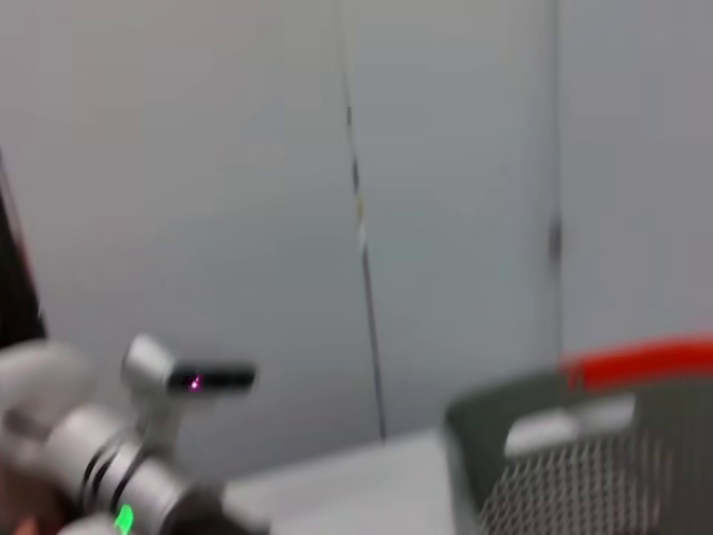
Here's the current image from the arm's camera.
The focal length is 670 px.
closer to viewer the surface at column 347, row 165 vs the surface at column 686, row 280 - the surface at column 686, row 280
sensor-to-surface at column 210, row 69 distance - 796mm
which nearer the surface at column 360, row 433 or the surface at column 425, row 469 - the surface at column 425, row 469
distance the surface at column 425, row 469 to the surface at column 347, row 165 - 378mm
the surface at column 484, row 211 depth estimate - 859mm
